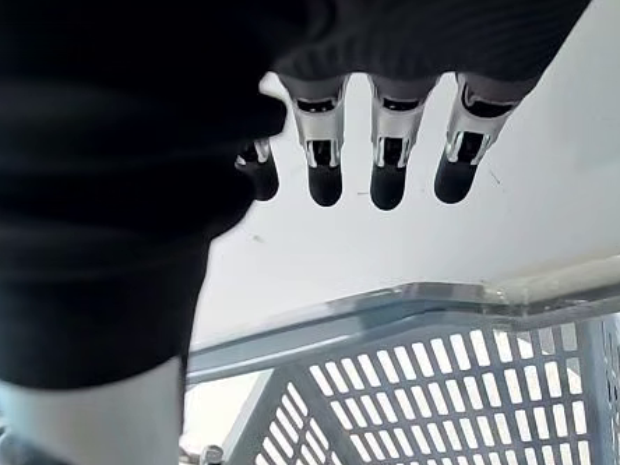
Input: Distance from camera: which is greater, the spot at (x=455, y=66) or the spot at (x=582, y=178)?
Output: the spot at (x=582, y=178)
Input: The spot at (x=30, y=349) from the spot at (x=515, y=387), distance? Use centimeters.
Output: 32.1 cm
Input: So how far away from us is the spot at (x=143, y=427) in this picture? Use centimeters.
Output: 8.2 cm
Input: Is the spot at (x=515, y=387) nearer to the camera than the spot at (x=104, y=367), or the other way round?
Output: the spot at (x=104, y=367)
